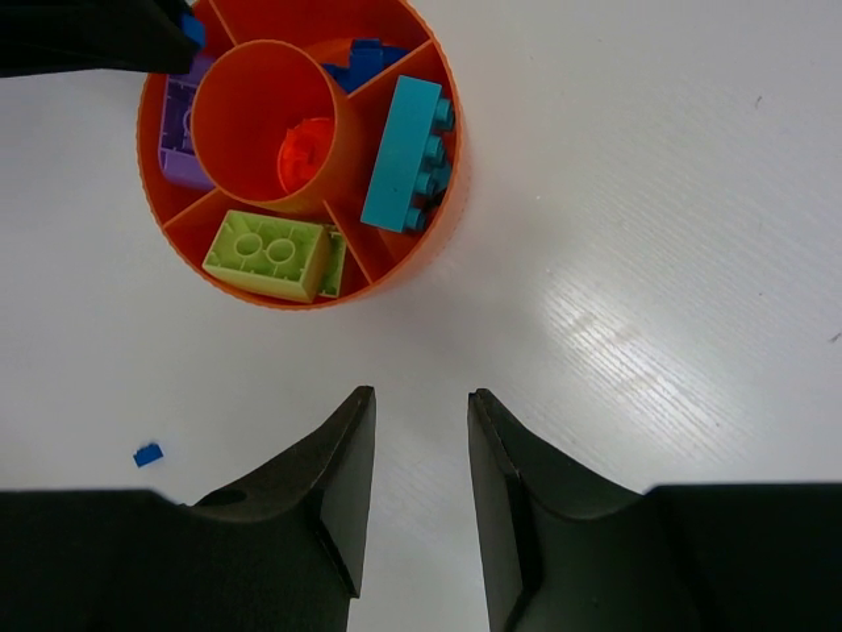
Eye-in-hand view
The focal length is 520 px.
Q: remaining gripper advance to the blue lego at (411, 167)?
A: About 0.112 metres
